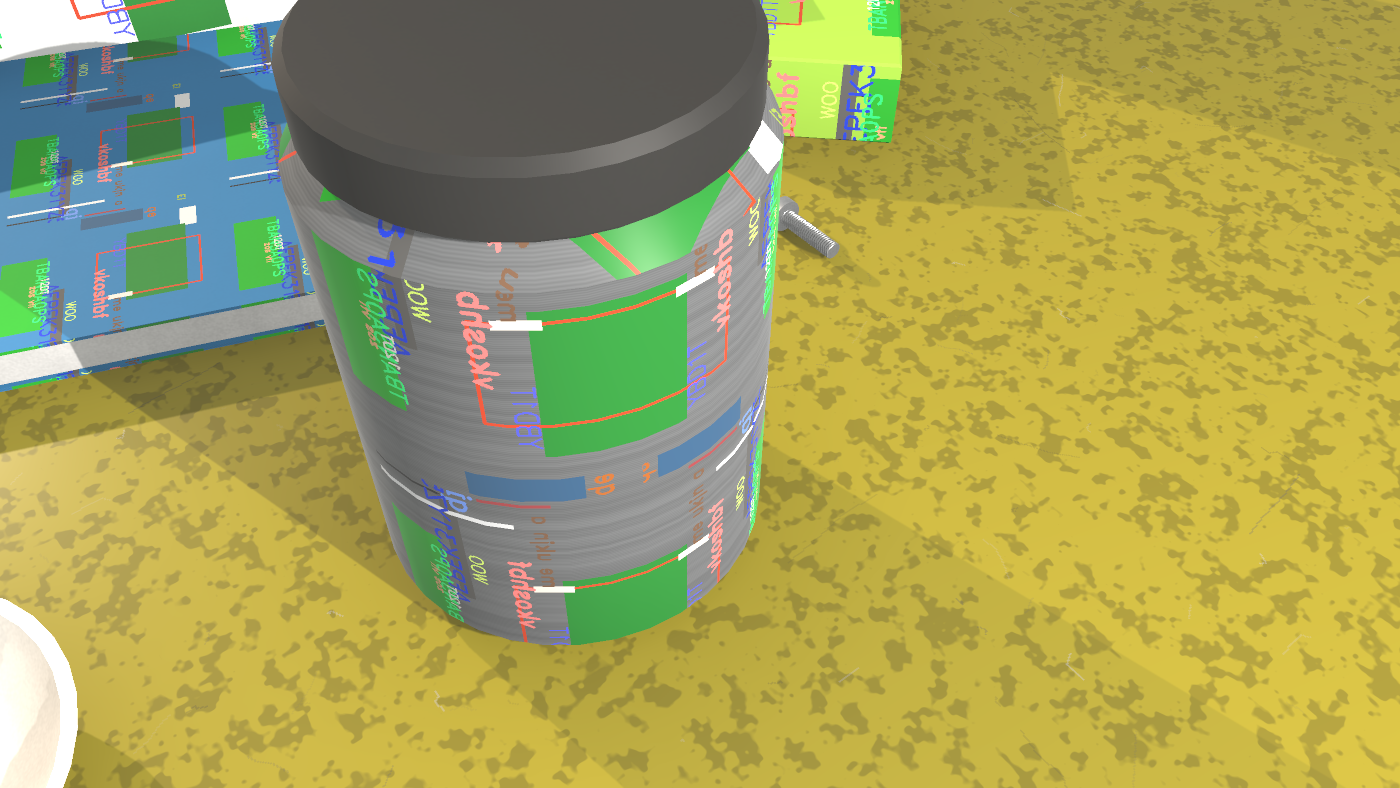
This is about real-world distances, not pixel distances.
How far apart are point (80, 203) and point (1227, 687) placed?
12.37 inches

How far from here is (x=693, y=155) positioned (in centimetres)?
17.2

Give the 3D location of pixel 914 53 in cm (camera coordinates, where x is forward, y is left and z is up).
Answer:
(40.9, -7.4, 11.7)

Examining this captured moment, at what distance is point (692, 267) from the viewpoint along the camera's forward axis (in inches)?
7.14

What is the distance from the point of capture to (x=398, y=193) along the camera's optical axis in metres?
0.167

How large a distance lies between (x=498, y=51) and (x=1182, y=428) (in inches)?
7.74

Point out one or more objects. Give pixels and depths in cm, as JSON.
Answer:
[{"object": "bolt", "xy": [804, 228], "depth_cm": 33.4}]

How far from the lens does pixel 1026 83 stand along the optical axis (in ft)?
1.303

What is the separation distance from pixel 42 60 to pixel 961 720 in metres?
0.344

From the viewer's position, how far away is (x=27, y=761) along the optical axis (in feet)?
0.736

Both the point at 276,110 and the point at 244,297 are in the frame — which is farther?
the point at 276,110

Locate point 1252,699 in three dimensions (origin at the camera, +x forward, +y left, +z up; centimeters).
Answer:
(24.2, -11.3, -6.2)

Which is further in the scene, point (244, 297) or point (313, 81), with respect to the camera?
point (244, 297)

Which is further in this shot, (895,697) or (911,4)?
(911,4)

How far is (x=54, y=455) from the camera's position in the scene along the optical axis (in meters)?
0.284

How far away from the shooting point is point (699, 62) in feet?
0.584

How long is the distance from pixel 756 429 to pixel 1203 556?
0.110m

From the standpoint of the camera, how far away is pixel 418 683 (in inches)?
9.58
